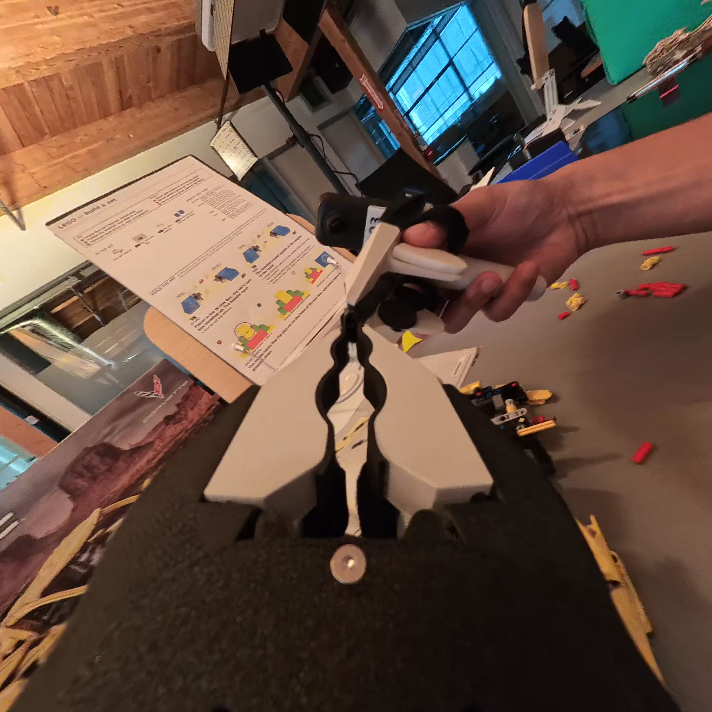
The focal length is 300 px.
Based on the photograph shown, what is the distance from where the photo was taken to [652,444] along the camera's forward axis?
7.42 inches

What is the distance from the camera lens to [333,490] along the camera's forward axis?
328 millimetres

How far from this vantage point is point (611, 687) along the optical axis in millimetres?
38

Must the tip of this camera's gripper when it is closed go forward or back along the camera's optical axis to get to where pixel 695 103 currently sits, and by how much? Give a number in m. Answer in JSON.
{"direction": "forward", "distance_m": 0.338}

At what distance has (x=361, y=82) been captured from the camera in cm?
378.3

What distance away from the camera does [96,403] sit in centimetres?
315.8

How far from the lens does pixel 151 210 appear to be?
51.7 centimetres

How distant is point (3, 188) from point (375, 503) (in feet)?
14.628

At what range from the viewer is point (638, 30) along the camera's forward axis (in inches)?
32.79

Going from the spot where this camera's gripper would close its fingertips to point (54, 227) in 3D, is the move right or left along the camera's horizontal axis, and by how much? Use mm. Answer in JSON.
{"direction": "left", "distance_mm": 473}

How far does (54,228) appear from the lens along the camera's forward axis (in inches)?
18.43

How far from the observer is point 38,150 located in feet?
9.592

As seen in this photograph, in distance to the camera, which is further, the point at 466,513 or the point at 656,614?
the point at 656,614

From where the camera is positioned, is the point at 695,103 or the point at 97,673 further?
the point at 695,103

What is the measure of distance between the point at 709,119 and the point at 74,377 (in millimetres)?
4377

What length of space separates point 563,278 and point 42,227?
433.7cm

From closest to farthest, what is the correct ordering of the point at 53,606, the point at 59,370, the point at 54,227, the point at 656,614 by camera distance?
the point at 656,614 < the point at 53,606 < the point at 54,227 < the point at 59,370

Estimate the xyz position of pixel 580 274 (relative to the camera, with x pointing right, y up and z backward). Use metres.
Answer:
(0.276, 0.100, -0.368)

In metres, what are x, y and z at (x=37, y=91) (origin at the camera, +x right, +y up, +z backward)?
(-2.724, 2.265, -2.553)

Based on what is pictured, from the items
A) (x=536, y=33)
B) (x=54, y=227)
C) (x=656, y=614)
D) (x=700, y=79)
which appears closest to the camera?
(x=656, y=614)

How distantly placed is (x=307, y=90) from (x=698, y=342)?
20.408 ft

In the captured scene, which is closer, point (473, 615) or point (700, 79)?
point (473, 615)

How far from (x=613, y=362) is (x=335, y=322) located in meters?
0.343

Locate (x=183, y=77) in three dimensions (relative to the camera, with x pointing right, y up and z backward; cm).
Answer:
(-202.7, 326.5, -350.0)

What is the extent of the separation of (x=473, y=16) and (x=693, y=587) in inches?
282.35

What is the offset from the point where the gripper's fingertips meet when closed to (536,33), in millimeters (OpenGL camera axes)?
(621, 1099, -879)

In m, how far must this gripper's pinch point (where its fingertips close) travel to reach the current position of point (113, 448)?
0.366
